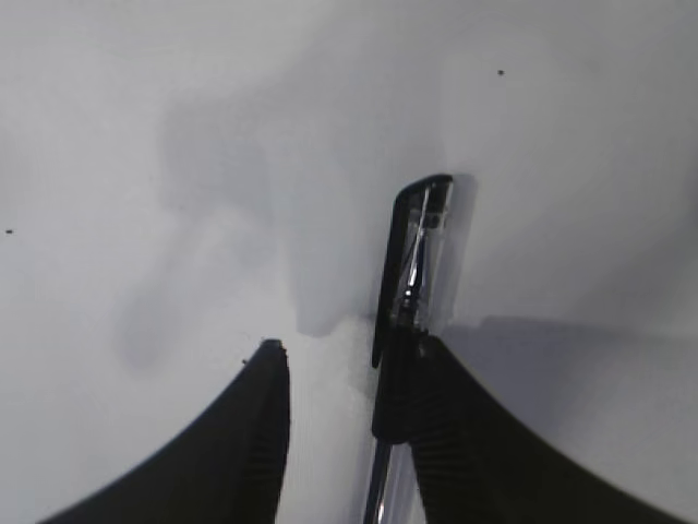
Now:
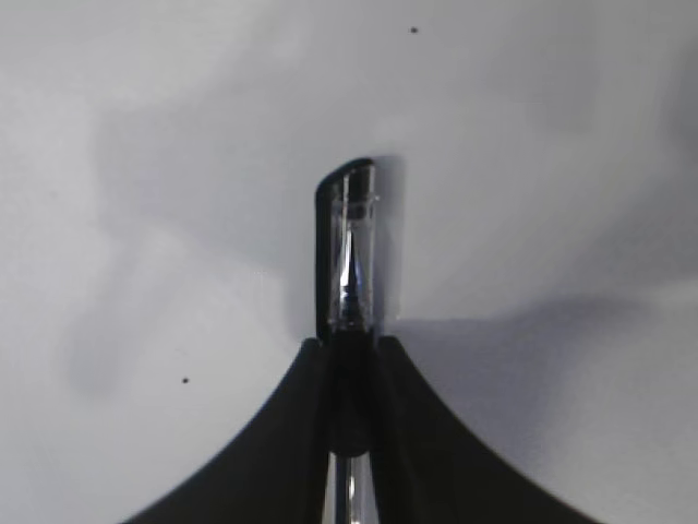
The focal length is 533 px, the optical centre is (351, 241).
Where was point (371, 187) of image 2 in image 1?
[447, 201]
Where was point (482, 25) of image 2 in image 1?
[564, 74]
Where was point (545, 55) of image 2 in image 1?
[615, 106]
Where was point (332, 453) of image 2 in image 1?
[375, 438]
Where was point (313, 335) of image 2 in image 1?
[372, 327]
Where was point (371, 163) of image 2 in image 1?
[451, 180]
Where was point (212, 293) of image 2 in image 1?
[285, 277]
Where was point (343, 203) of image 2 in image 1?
[421, 212]
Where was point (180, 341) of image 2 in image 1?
[249, 317]
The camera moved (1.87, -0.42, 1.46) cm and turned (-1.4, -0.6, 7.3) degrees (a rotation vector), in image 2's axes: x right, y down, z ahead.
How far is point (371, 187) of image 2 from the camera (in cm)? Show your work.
In image 1: (447, 201)
Lens distortion: small
With the camera's turn undone = (447, 201) rotated by (1.4, 0.6, -7.3) degrees = (446, 176)
Parallax in x = 446 − 371 = 75 px
Pixels from centre = 446 − 351 = 95 px
Depth = (focal length × move right − pixels from centre × move ahead) ÷ parallax = (533 × 1.87 − 95 × 1.46) ÷ 75 = (996.71 − 138.7) ÷ 75 = 858.01 ÷ 75 = 11.4 cm
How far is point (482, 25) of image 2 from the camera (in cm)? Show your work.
In image 1: (564, 74)
Lens distortion: small
With the camera's turn undone = (564, 74) rotated by (1.4, 0.6, -7.3) degrees = (548, 32)
Parallax in x = 548 − 482 = 66 px
Pixels from centre = 548 − 351 = 197 px
Depth = (focal length × move right − pixels from centre × move ahead) ÷ parallax = (533 × 1.87 − 197 × 1.46) ÷ 66 = (996.71 − 287.62) ÷ 66 = 709.09 ÷ 66 = 10.7 cm
